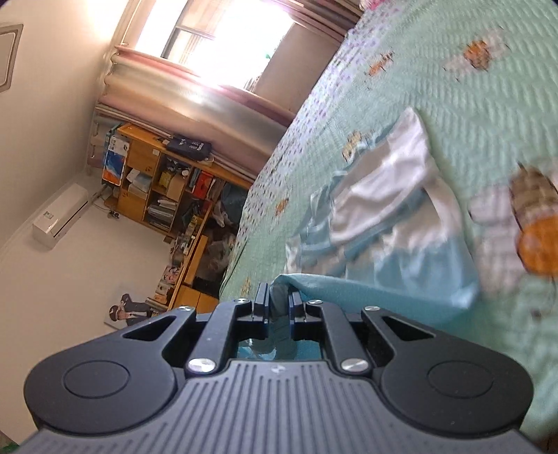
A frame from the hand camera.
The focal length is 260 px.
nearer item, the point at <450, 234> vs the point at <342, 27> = point at <450, 234>
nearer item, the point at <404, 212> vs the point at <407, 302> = point at <407, 302>
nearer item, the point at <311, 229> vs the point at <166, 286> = point at <311, 229>
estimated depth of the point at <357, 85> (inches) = 28.7
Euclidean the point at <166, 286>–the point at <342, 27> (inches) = 110.3
